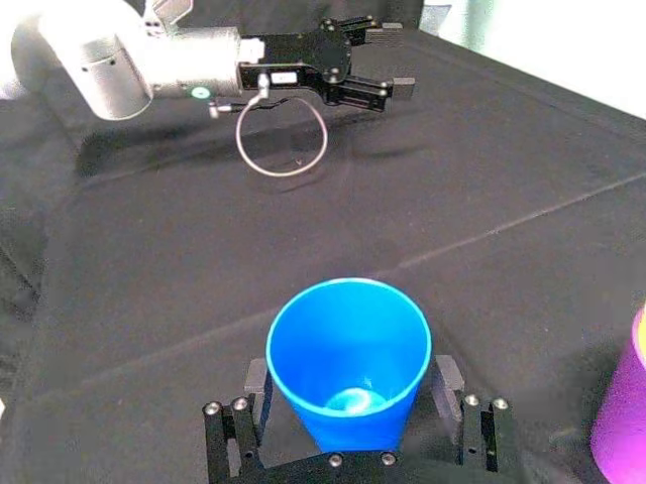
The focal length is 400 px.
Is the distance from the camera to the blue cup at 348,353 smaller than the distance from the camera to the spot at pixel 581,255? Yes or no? yes
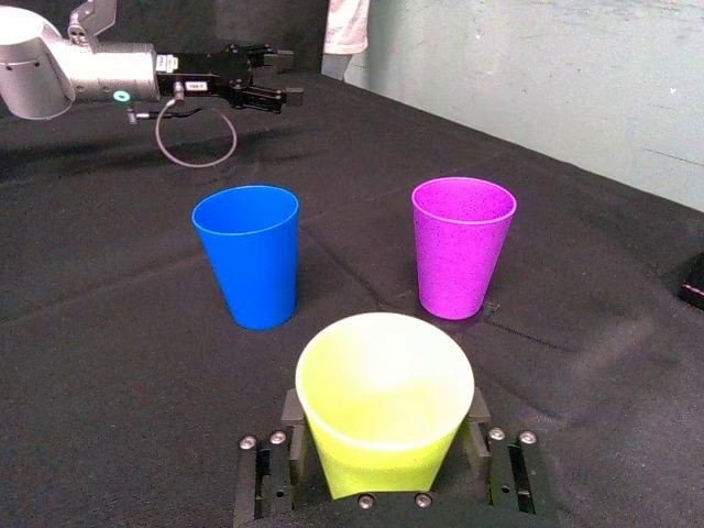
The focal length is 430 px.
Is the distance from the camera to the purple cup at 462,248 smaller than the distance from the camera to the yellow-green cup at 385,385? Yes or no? no
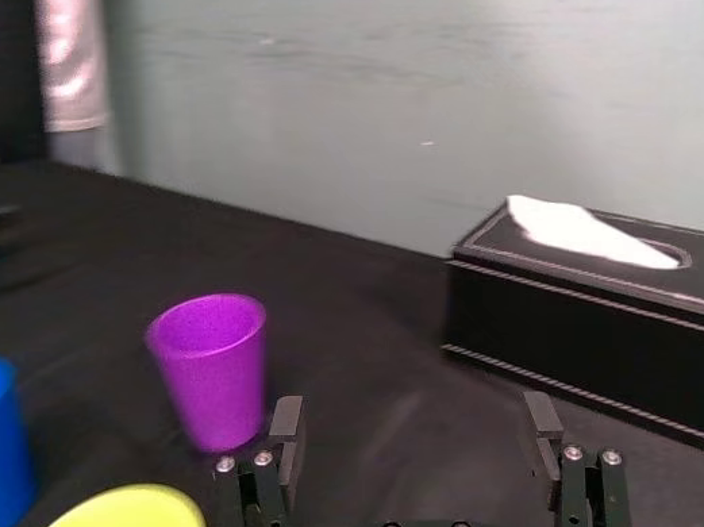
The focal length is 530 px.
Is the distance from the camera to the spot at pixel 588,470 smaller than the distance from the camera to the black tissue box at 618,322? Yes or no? yes
